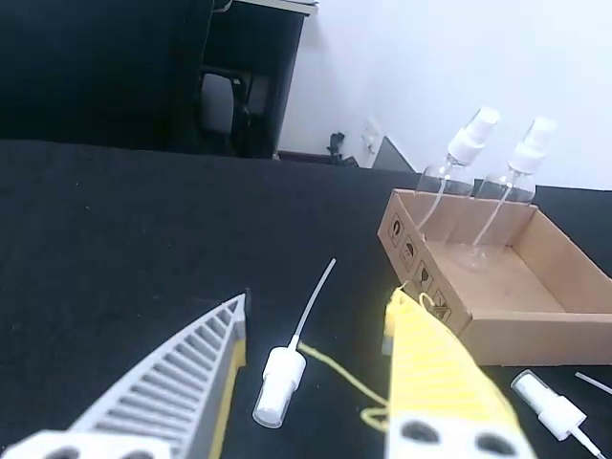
Which is at less depth: point (x=172, y=397) or point (x=424, y=36)?
point (x=172, y=397)
What distance is point (x=112, y=125) from the camera at in metres? Just the number.
0.698
I need the actual distance from point (x=280, y=282) to point (x=424, y=36), not the on-screen one. Measure in metres. Just the number.
1.131
Which lies at a shorter distance from the camera: point (x=301, y=296) or point (x=39, y=94)?
point (x=301, y=296)
